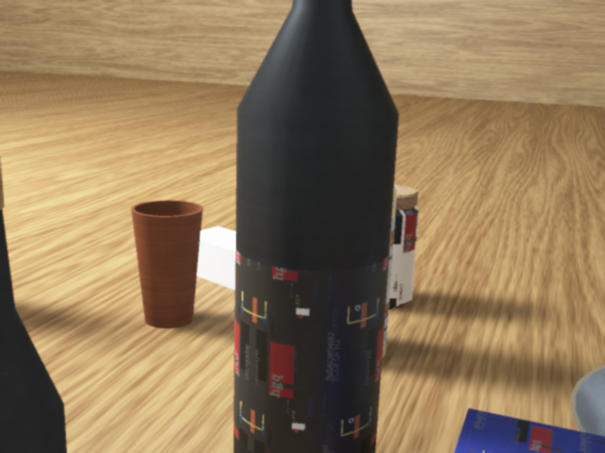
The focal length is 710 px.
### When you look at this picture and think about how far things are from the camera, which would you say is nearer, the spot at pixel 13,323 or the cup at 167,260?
The spot at pixel 13,323.

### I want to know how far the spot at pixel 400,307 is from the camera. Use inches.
Roughly 29 in.

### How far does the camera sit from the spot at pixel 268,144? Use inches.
Roughly 14 in.

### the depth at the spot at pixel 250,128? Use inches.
Roughly 14 in.

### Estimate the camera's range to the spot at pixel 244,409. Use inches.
Roughly 16 in.

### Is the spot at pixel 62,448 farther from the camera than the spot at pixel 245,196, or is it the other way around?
The spot at pixel 245,196.

